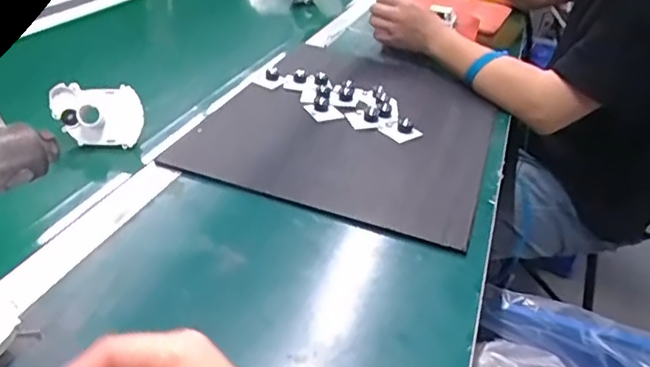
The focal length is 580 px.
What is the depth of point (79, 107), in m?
0.674
